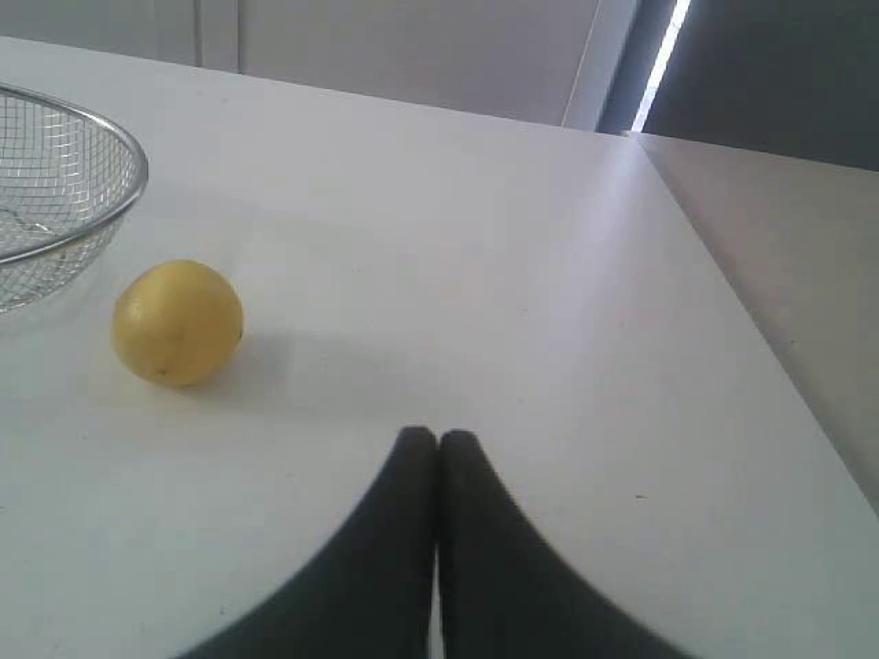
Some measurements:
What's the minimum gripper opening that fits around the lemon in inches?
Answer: 2.4 in
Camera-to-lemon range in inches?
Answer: 12.3 in
